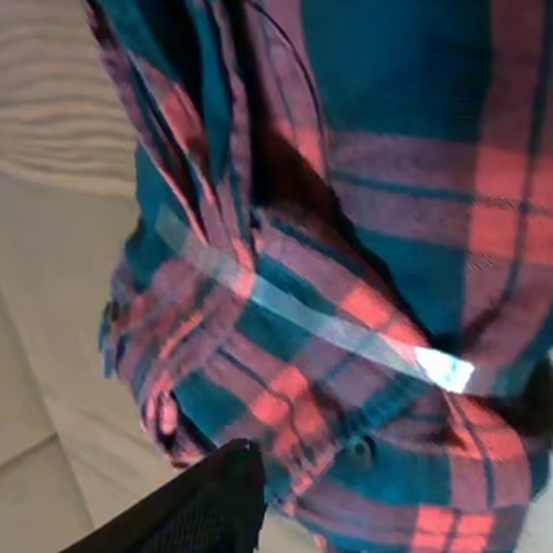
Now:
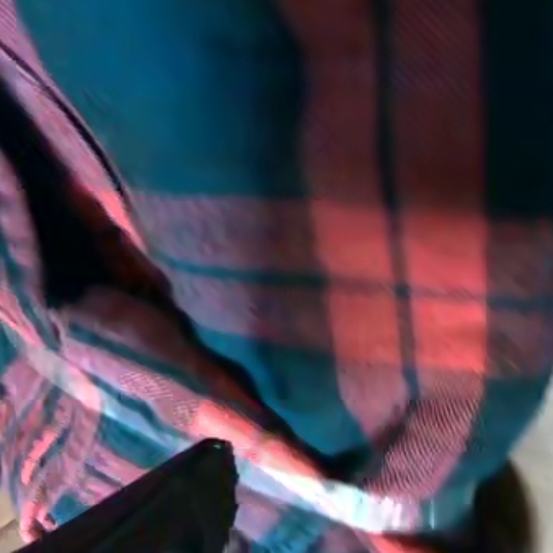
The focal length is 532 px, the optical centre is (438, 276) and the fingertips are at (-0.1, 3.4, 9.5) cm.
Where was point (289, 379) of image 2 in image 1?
[427, 268]
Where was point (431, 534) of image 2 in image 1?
[500, 398]
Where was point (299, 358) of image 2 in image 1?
[439, 252]
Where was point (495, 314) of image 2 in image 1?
out of view
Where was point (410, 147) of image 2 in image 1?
[550, 118]
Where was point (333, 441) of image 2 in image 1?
[443, 321]
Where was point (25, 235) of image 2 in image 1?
[246, 155]
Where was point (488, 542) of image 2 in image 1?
[530, 418]
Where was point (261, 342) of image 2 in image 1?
[414, 240]
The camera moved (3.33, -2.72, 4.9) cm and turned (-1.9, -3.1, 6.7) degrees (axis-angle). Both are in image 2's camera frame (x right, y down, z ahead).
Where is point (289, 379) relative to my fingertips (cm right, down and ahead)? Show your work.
In image 1: (427, 268)
Lens distortion: small
Without the rotation = (427, 268) rotated by (1.9, 3.1, -6.7) degrees = (454, 250)
Disparity in x = 454 - 289 = 165 px
Pixels from centre = 454 - 438 = 16 px
Depth = (focal length × move right - pixels from centre × move ahead) / disparity = (532 × 3.33 - 16 × 4.9) / 165 = (1771.56 - 78.4) / 165 = 1693.16 / 165 = 10.3 cm
Right of the camera = (x - centre x) × depth / focal length = (289 - 438) × 10.3 / 532 = -2.9 cm
Down from the camera = (y - centre y) × depth / focal length = (379 - 276) × 10.3 / 532 = 2.0 cm
Offset = (right, down, depth) - fingertips = (-2.9, 2.0, 10.3) - (-0.1, 3.4, 9.5) = (-2.8, -1.4, 0.8) cm
Would closing now pinch that exact spot? maybe
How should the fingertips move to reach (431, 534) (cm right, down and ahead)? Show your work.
In image 1: (500, 398)
Lens distortion: small
Without the rotation = (500, 398) rotated by (1.9, 3.1, -6.7) degrees = (542, 371)
Disparity in y = 371 - 534 = -163 px
Pixels from centre = 371 - 276 = 95 px
Depth = (focal length × move down - pixels from centre × move ahead) / disparity = (532 × (-2.72) - 95 × 4.9) / (-163) = (-1447.04 - 465.5) / (-163) = -1912.54 / (-163) = 11.7 cm
Right of the camera = (x - centre x) × depth / focal length = (431 - 438) × 11.7 / 532 = -0.2 cm
Down from the camera = (y - centre y) × depth / focal length = (534 - 276) × 11.7 / 532 = 5.7 cm
Offset = (right, down, depth) - fingertips = (-0.2, 5.7, 11.7) - (-0.1, 3.4, 9.5) = (-0.1, 2.3, 2.2) cm
Would closing now pinch that exact spot? no
